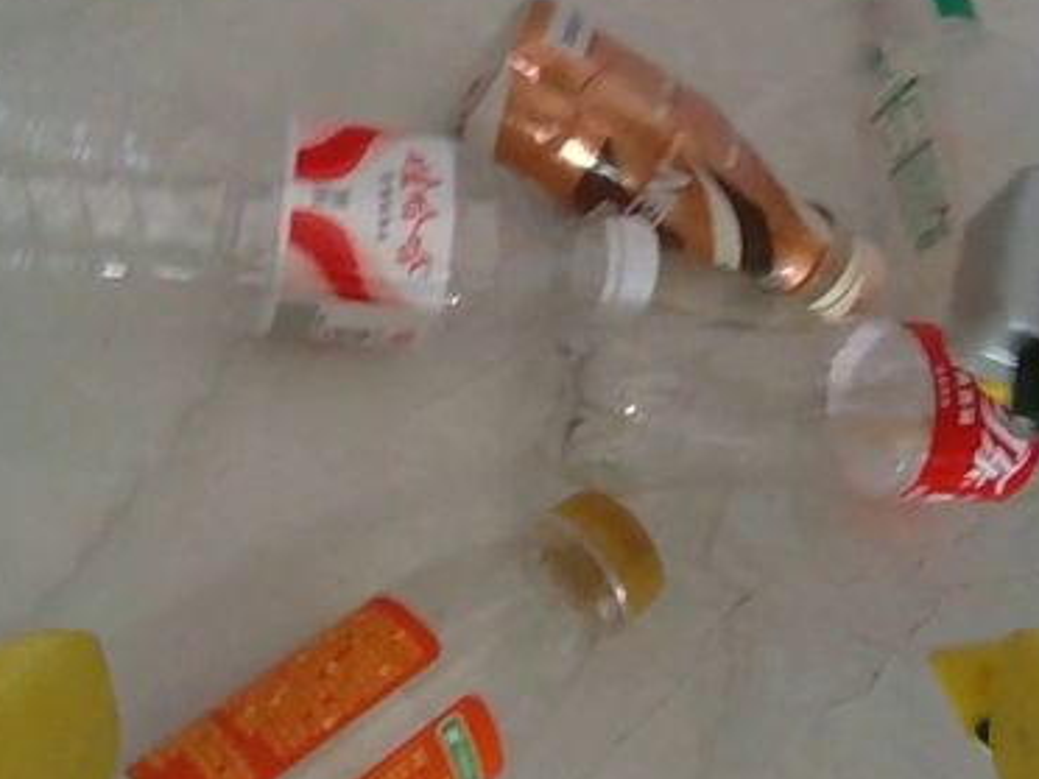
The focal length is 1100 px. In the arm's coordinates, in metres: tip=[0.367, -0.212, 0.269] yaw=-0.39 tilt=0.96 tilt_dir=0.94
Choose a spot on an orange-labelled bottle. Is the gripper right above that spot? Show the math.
Orange-labelled bottle: pixel (325, 760)
Spot straight below the gripper: (283, 771)
Gap right in the picture ≈ 0.010 m
Gap up in the picture ≈ 0.002 m
Picture right, in the arm's axes = (cos(yaw), sin(yaw)) = (cos(-0.39), sin(-0.39)) = (0.925, -0.380)
Picture up, in the arm's axes = (-sin(yaw), cos(yaw)) = (0.380, 0.925)
Move = gap right × picture right + gap up × picture up = 0.010 × (0.925, -0.380) + 0.002 × (0.380, 0.925) = (0.010, -0.002) m
Target = tip + move = (0.367, -0.212) + (0.010, -0.002) = (0.377, -0.214) m
Length of the move = √(0.010² + (-0.002)²) = 0.010 m
Lined up (within 0.02 m)? 0.010 < 0.02, so yes
